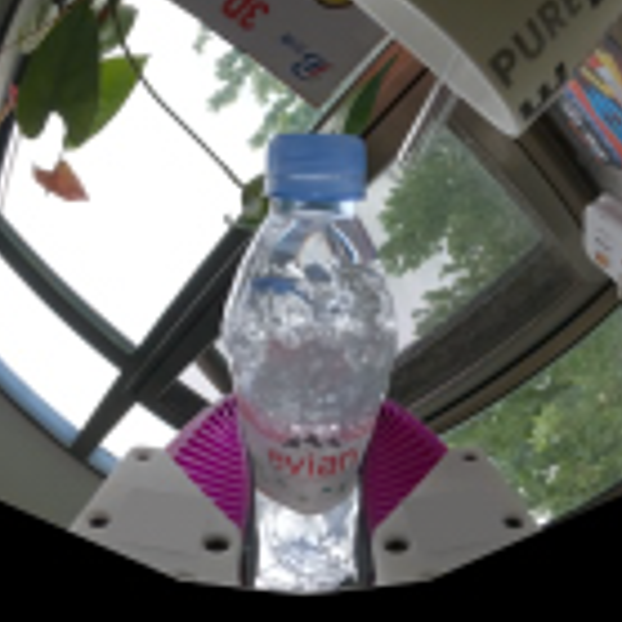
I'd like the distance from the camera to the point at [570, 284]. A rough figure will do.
around 26 in
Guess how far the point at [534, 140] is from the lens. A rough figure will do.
around 19 in
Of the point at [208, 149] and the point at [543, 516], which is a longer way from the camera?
the point at [543, 516]
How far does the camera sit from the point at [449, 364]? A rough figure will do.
around 33 in
